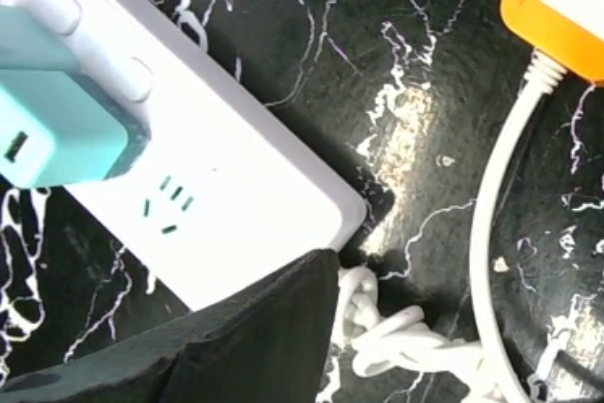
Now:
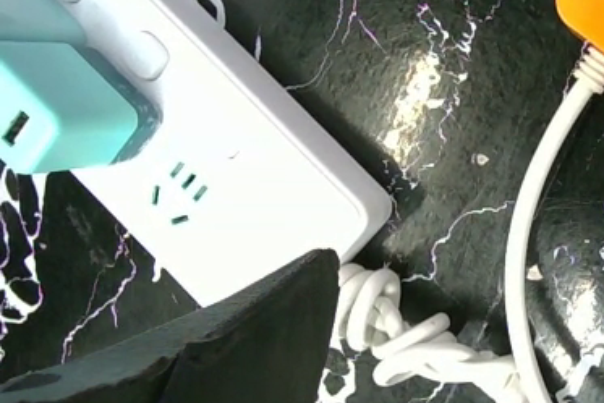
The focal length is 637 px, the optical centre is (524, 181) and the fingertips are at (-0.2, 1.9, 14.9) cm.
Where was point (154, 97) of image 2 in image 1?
[143, 117]
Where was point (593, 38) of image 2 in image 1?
[538, 42]
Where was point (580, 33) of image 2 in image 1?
[526, 38]
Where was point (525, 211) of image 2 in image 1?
[487, 206]
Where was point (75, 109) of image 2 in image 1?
[70, 128]
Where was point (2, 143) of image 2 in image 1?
[4, 160]
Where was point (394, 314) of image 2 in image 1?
[371, 309]
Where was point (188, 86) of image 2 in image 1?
[175, 106]
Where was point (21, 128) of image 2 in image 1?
[21, 147]
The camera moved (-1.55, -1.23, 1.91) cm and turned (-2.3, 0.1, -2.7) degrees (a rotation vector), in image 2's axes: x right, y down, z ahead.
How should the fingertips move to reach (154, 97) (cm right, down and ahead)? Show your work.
In image 1: (143, 117)
Lens distortion: small, but the shift is too small to rely on once the turn is undone
Estimated depth ≈ 23.2 cm
Right of the camera = (x - centre x) · depth / focal length = (154 - 524) · 23.2 / 637 = -13.5 cm
Down from the camera = (y - centre y) · depth / focal length = (97 - 181) · 23.2 / 637 = -3.1 cm
From the fingertips = (right, down, depth) - fingertips = (-13.5, -3.1, 23.2) - (-0.2, 1.9, 14.9) = (-13.3, -5.0, 8.3) cm
Between the fingers? no
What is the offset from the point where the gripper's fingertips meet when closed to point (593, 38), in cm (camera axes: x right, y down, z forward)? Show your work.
In image 1: (538, 42)
Lens distortion: small
Corrected for the turn = (538, 42) rotated by (2.3, -0.1, 2.7) degrees = (544, 16)
Disparity in x = 544 - 593 = -49 px
Pixels from centre = 544 - 524 = 20 px
Depth = (focal length · move right - pixels from centre · move ahead) / disparity = (637 · (-1.55) - 20 · 1.91) / (-49) = (-987.35 - 38.2) / (-49) = -1025.55 / (-49) = 20.9 cm
Right of the camera = (x - centre x) · depth / focal length = (593 - 524) · 20.9 / 637 = 2.3 cm
Down from the camera = (y - centre y) · depth / focal length = (38 - 181) · 20.9 / 637 = -4.7 cm
From the fingertips = (right, down, depth) - fingertips = (2.3, -4.7, 20.9) - (-0.2, 1.9, 14.9) = (2.5, -6.6, 6.0) cm
Between the fingers? no
